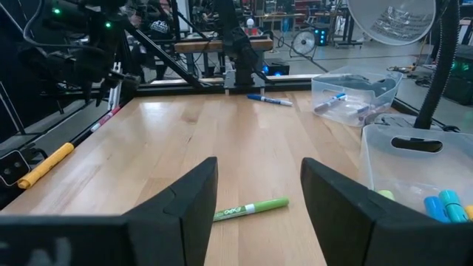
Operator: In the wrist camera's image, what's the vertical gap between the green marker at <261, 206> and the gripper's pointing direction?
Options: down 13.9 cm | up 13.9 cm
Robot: down 13.9 cm
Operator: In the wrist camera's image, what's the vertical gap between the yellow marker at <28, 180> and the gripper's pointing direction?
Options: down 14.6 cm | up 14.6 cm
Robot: down 14.6 cm
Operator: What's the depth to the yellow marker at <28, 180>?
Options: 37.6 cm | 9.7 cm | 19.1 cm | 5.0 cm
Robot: 37.6 cm
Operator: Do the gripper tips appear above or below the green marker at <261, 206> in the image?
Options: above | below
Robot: above
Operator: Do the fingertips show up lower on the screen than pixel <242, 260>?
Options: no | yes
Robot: no
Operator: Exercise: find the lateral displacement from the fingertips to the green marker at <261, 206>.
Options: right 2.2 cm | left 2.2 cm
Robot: right 2.2 cm
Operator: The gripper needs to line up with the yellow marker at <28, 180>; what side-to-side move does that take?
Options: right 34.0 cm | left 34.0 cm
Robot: left 34.0 cm
